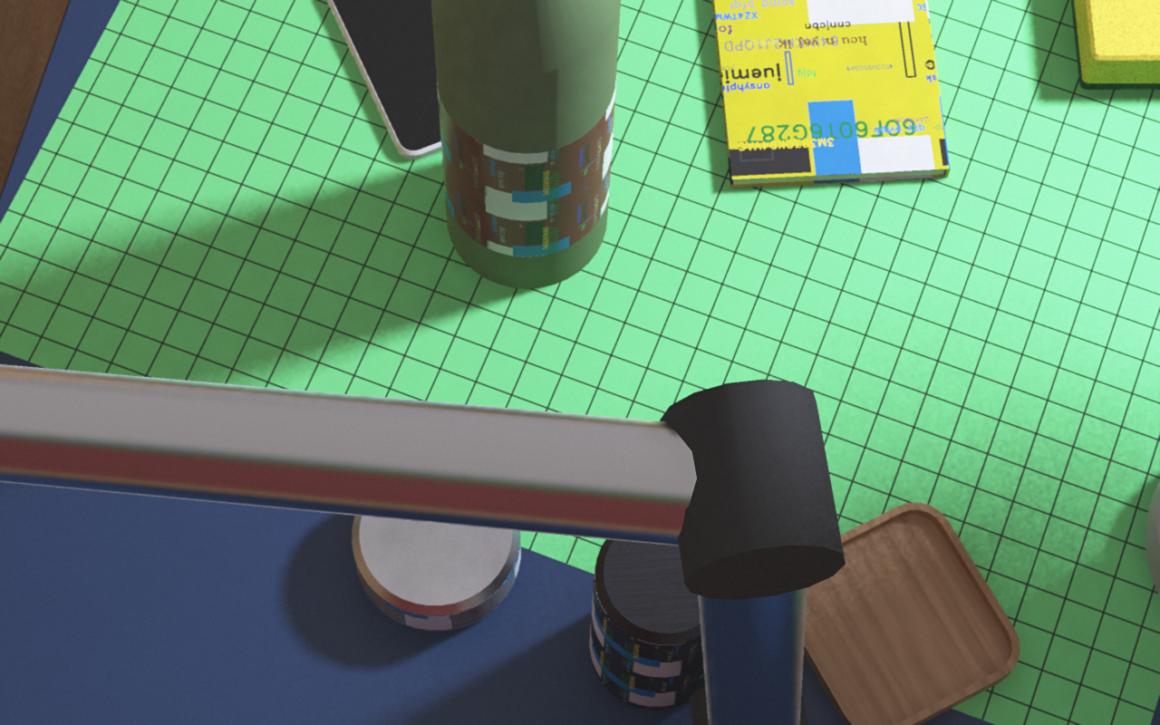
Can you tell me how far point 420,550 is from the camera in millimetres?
1249

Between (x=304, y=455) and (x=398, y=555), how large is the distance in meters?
0.425

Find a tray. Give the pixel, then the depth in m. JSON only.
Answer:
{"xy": [905, 623], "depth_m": 1.272}

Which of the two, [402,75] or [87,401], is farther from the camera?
[402,75]

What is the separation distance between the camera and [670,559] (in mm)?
1158

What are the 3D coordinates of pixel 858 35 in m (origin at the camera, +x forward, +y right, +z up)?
(1.398, 0.156, 0.183)

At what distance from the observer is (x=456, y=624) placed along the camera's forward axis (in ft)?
4.128

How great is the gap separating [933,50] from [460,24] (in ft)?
1.207

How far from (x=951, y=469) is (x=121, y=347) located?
0.443m

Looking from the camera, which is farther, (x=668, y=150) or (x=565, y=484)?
(x=668, y=150)

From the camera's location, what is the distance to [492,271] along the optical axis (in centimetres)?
133.5

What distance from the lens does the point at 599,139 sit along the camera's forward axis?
1229mm

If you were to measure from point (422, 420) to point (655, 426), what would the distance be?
0.254 feet

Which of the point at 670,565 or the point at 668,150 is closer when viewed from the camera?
the point at 670,565

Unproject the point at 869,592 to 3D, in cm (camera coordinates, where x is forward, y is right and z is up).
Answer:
(127.8, 14.8, -11.8)

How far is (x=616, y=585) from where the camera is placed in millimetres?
1153

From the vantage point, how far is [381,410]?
32.78 inches

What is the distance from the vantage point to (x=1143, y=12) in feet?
4.524
